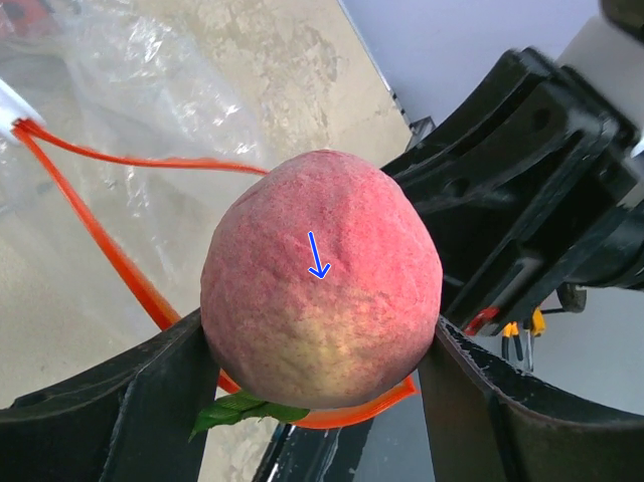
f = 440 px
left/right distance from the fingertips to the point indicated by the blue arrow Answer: right by 0.1 in
